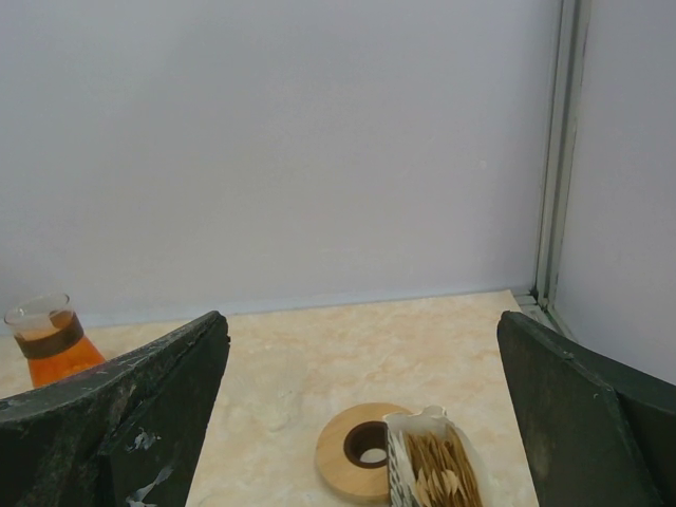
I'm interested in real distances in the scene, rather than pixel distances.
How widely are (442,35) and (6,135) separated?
63.6 cm

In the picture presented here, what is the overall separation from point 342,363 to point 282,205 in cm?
26.4

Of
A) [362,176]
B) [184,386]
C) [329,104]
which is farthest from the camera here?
[362,176]

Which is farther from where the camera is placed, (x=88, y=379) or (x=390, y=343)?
(x=390, y=343)

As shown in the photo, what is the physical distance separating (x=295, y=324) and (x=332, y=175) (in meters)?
0.243

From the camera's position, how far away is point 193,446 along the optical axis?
12.2 cm

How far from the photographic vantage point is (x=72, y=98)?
2.197 ft

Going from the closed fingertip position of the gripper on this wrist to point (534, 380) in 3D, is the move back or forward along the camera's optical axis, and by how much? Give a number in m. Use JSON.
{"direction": "back", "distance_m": 0.035}

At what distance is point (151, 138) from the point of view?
690 millimetres

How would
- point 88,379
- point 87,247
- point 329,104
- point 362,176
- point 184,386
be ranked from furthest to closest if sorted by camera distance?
point 87,247 > point 362,176 > point 329,104 > point 184,386 > point 88,379

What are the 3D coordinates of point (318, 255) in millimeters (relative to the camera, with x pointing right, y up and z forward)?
(-31, -3, 765)

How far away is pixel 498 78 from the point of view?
63.8cm

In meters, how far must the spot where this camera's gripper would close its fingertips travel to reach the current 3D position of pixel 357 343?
0.538

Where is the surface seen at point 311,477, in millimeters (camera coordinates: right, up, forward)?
(-28, -236, 481)

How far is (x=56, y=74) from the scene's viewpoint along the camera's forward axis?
65.7cm

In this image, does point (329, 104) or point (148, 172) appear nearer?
point (329, 104)

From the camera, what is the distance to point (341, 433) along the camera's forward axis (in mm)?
496

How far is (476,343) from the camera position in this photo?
0.638 meters

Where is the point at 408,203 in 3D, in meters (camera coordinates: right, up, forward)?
(0.113, 0.080, 0.723)

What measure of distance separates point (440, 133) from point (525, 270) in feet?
0.943

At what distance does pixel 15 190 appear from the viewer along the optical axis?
0.731m

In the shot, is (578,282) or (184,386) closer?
(184,386)

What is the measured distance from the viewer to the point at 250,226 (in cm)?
74.7

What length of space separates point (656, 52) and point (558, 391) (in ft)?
1.657

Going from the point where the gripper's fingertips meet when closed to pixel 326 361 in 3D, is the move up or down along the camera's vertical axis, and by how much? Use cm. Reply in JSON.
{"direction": "down", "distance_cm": 13.1}

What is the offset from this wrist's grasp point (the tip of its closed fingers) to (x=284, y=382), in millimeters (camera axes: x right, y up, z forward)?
(-79, -152, 471)

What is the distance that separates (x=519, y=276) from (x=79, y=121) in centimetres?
72.7
